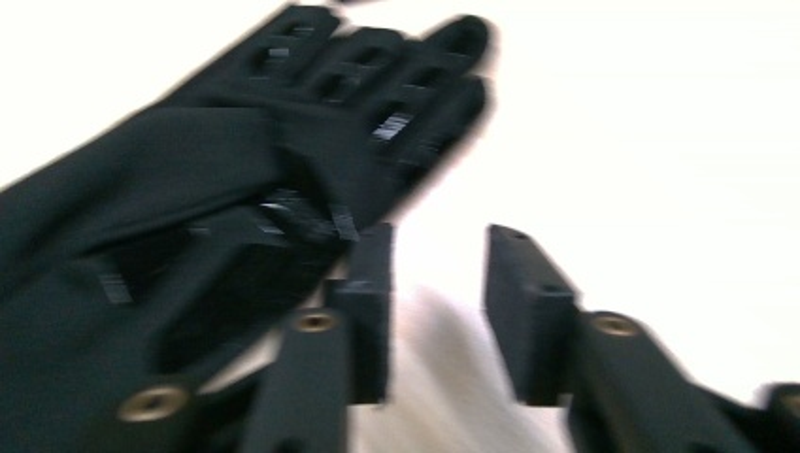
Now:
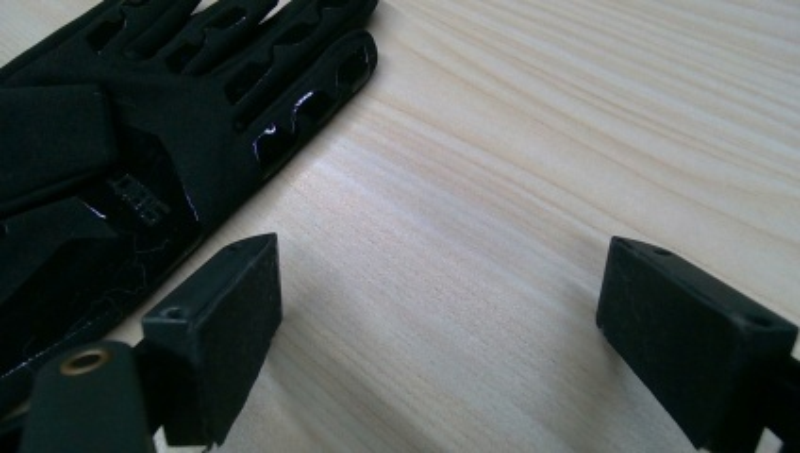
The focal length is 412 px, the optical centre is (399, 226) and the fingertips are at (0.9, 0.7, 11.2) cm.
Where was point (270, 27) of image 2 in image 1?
[401, 66]
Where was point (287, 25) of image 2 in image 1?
[415, 67]
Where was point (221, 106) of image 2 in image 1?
[362, 137]
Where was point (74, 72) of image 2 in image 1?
[238, 95]
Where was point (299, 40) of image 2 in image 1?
[426, 83]
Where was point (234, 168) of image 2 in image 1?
[372, 194]
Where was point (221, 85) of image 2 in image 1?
[361, 118]
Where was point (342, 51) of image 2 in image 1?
[461, 98]
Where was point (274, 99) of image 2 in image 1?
[406, 135]
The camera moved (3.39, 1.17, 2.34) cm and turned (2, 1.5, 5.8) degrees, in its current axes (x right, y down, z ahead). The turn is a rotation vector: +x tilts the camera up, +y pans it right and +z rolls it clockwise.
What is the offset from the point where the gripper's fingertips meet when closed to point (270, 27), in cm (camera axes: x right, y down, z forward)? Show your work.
Same point in image 1: (401, 66)
Lens distortion: small
Without the rotation = (401, 66) rotated by (-2, -1.5, -5.8) degrees = (375, 83)
Shift in x = 375 - 270 = 105 px
Pixels from centre = 375 - 399 = -24 px
Depth = (focal length * move right - pixels from centre * move ahead) / shift = (412 * 3.39 - (-24) * 2.34) / 105 = (1396.68 - (-56.16)) / 105 = 1452.84 / 105 = 13.8 cm
Right of the camera = (x - centre x) * depth / focal length = (270 - 399) * 13.8 / 412 = -4.3 cm
Down from the camera = (y - centre y) * depth / focal length = (27 - 226) * 13.8 / 412 = -6.7 cm
Offset = (right, down, depth) - fingertips = (-4.3, -6.7, 13.8) - (0.9, 0.7, 11.2) = (-5.2, -7.4, 2.6) cm
Between the fingers? no
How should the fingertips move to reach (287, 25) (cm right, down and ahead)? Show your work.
Same point in image 1: (415, 67)
Lens distortion: small
Without the rotation = (415, 67) rotated by (-2, -1.5, -5.8) degrees = (389, 83)
Shift in x = 389 - 287 = 102 px
Pixels from centre = 389 - 399 = -10 px
Depth = (focal length * move right - pixels from centre * move ahead) / shift = (412 * 3.39 - (-10) * 2.34) / 102 = (1396.68 - (-23.4)) / 102 = 1420.08 / 102 = 13.9 cm
Right of the camera = (x - centre x) * depth / focal length = (287 - 399) * 13.9 / 412 = -3.8 cm
Down from the camera = (y - centre y) * depth / focal length = (25 - 226) * 13.9 / 412 = -6.8 cm
Offset = (right, down, depth) - fingertips = (-3.8, -6.8, 13.9) - (0.9, 0.7, 11.2) = (-4.7, -7.5, 2.7) cm
Between the fingers? no
